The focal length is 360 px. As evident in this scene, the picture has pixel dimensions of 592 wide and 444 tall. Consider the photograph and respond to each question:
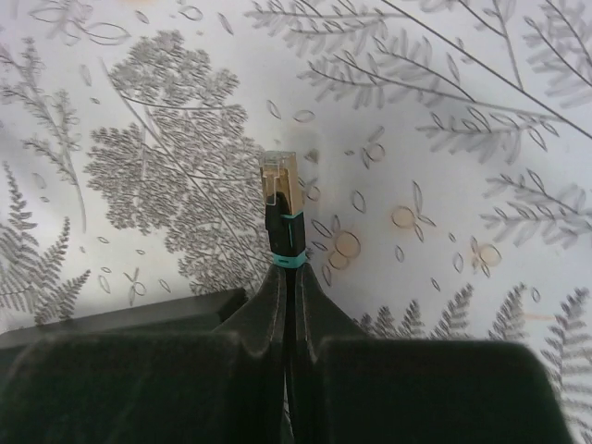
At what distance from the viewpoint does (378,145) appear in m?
0.134

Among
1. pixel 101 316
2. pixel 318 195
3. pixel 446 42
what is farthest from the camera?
pixel 101 316

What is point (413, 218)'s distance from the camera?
137 mm

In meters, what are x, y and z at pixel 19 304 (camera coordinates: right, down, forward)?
(-0.155, 0.044, 0.202)

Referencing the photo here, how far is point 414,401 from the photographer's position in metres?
0.031

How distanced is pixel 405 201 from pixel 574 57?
0.068 metres

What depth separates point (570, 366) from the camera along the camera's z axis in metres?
0.135

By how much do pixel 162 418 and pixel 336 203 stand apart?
0.119 metres

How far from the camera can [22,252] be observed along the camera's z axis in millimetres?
192

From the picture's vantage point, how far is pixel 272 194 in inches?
4.97

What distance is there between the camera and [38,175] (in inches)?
6.96

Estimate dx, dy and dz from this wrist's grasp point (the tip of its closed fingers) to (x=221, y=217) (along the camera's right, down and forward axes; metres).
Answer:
(-0.031, -0.023, 0.008)

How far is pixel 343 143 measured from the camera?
0.137m

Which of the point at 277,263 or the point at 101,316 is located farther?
the point at 101,316

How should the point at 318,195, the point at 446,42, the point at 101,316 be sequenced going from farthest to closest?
the point at 101,316 → the point at 318,195 → the point at 446,42

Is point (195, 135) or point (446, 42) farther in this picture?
point (195, 135)

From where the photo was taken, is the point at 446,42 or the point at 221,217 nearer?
the point at 446,42

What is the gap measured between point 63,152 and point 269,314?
5.61 inches

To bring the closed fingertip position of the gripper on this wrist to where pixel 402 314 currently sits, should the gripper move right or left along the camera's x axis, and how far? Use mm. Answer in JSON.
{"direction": "right", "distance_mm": 44}

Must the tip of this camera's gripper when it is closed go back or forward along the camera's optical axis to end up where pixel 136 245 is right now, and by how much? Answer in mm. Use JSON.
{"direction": "forward", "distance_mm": 23}

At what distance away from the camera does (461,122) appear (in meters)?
0.125

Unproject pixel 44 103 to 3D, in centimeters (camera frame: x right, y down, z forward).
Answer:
(-11.6, -5.7, 16.6)

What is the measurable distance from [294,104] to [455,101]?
0.057 m

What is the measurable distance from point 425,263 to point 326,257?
0.128 feet

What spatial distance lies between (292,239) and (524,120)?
0.088 metres

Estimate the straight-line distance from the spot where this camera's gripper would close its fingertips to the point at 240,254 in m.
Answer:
0.026

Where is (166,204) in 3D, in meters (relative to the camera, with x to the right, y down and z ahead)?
(-0.058, -0.009, 0.162)
